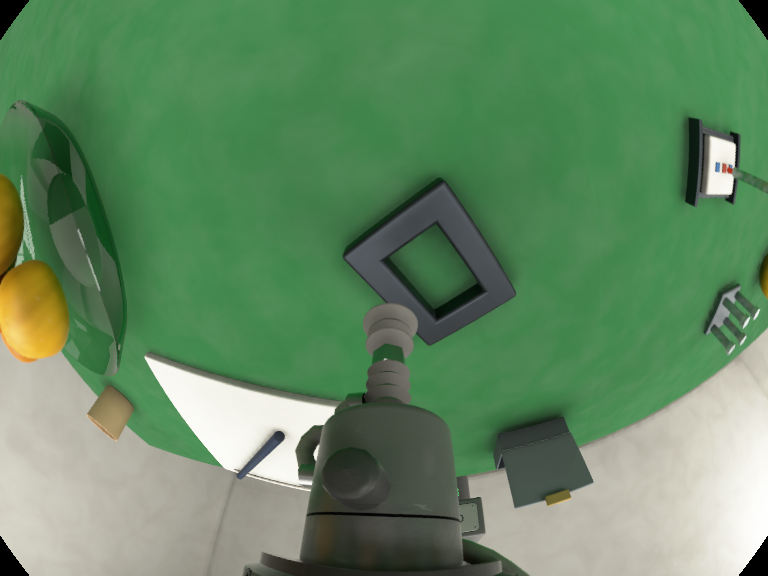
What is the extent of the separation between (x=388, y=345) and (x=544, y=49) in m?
0.20

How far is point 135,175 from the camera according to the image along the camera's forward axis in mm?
151

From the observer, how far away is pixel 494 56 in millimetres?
112

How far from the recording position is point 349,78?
0.13 metres

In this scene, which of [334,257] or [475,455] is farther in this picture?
[475,455]

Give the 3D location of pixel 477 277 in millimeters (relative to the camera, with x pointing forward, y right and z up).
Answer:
(176, 62, 7)

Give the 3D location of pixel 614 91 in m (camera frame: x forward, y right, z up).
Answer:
(0.108, 0.161, 0.137)

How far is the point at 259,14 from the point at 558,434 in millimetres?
511

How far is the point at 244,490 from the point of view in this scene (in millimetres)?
2541

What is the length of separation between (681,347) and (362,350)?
1.587 ft

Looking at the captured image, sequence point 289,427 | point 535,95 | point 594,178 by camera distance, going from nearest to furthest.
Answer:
point 535,95 → point 594,178 → point 289,427

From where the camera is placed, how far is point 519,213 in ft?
0.54

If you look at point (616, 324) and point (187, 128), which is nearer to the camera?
point (187, 128)

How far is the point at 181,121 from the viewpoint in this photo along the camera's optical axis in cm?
13.3

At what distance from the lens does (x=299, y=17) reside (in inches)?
4.01

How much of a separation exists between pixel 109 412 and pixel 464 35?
76.3 cm

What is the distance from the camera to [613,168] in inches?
5.46

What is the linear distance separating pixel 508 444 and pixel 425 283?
263 millimetres

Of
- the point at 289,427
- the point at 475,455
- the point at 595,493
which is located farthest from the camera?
the point at 595,493

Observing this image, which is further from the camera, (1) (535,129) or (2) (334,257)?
(2) (334,257)

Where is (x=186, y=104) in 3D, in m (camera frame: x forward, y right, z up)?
(0.127, -0.138, 0.128)

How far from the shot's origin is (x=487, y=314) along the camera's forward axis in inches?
8.32

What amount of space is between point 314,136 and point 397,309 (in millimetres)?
115
